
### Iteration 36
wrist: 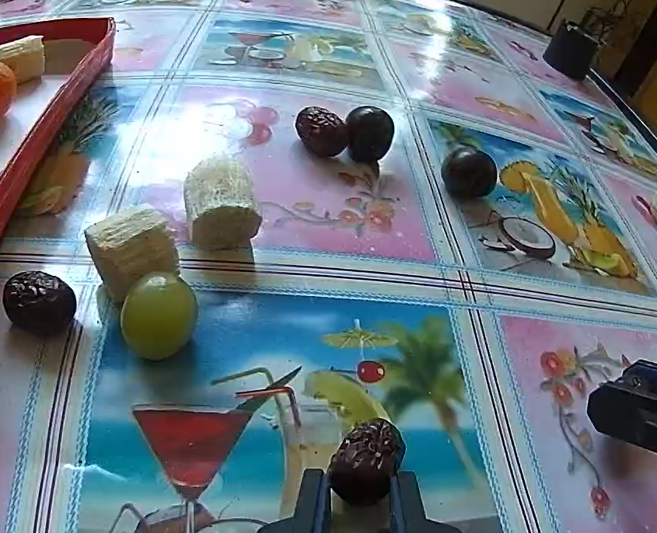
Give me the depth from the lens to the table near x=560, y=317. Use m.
0.19 metres
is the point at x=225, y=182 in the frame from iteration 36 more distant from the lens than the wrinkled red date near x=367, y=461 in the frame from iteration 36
Yes
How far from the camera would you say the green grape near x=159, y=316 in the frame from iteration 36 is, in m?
0.13 metres

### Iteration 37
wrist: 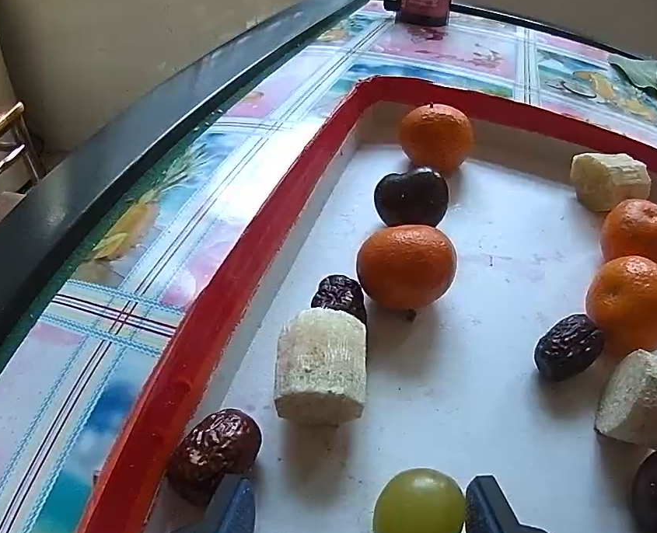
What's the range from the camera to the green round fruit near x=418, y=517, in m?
0.10 metres
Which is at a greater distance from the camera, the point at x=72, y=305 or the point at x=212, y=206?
The point at x=212, y=206
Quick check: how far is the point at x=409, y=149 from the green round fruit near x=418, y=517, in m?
0.17 metres
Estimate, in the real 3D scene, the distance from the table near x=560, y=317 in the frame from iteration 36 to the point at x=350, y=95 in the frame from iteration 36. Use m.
0.18 metres
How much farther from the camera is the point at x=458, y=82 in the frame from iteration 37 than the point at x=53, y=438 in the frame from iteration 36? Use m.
0.22 metres
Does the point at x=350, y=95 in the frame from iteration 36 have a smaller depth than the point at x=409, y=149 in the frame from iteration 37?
No
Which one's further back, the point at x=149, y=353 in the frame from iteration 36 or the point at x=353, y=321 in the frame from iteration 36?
The point at x=353, y=321 in the frame from iteration 36
